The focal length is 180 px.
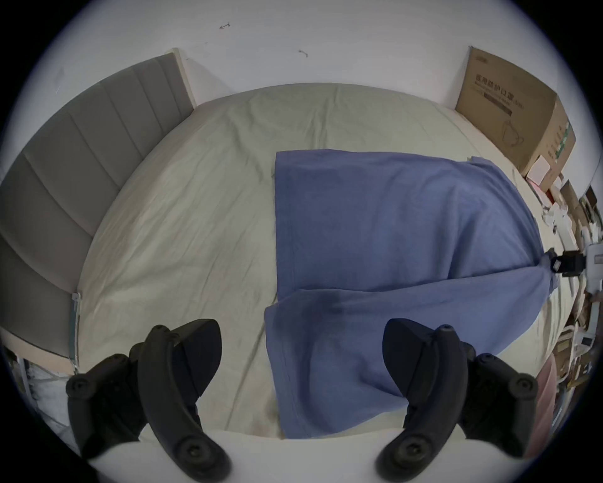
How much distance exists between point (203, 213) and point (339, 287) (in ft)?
0.70

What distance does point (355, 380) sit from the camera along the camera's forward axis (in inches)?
4.95

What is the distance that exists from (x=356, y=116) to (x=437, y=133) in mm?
250

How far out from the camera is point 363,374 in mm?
128

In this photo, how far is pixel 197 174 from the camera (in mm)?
287

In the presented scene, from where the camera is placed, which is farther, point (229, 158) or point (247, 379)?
point (229, 158)

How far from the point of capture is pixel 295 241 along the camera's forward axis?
0.20 meters

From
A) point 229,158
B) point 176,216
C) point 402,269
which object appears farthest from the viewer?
point 229,158

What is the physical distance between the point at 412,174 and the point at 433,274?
18.1cm

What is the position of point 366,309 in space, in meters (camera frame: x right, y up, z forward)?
(0.061, -0.064, 0.155)

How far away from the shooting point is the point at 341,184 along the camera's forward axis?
246mm

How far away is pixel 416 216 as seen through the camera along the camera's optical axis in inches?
8.39

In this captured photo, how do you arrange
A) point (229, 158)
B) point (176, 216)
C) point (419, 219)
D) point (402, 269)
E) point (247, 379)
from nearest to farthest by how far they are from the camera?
point (247, 379) → point (402, 269) → point (419, 219) → point (176, 216) → point (229, 158)

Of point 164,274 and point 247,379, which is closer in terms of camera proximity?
point 247,379

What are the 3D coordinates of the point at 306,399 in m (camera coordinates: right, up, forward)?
(0.004, -0.141, 0.120)

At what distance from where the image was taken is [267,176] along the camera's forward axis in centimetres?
26.3

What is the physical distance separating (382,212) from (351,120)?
11.64 inches

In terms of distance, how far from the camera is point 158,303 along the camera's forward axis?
6.66 inches

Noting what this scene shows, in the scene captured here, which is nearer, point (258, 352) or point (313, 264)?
point (258, 352)

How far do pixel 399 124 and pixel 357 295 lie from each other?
467 mm

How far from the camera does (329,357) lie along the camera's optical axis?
0.458ft

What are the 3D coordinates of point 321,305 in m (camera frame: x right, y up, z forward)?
(0.018, -0.059, 0.161)

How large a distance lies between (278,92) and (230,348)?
2.639ft
